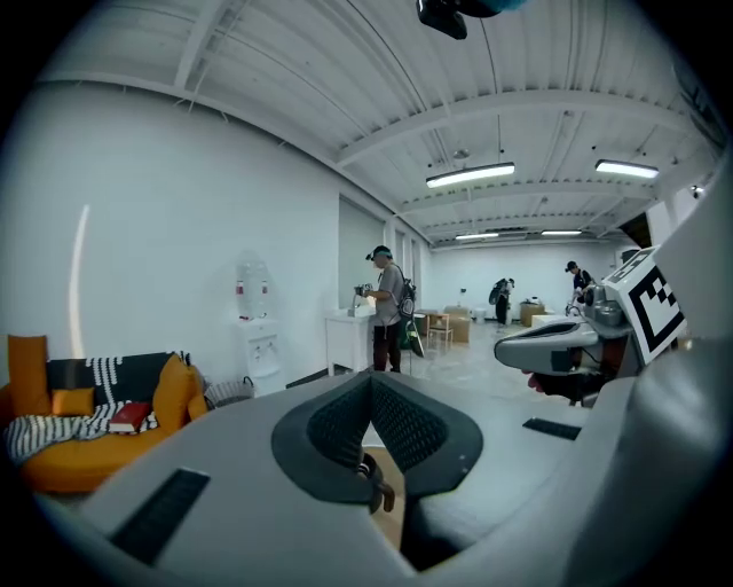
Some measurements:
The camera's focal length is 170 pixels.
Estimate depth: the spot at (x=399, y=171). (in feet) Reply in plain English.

That's 7.9 ft.

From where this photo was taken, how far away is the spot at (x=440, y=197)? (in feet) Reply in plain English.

The depth is 10.1 ft.

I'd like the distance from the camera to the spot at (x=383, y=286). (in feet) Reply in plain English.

I'd estimate 5.8 ft.

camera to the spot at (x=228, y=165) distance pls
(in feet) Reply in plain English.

Around 3.6 ft.

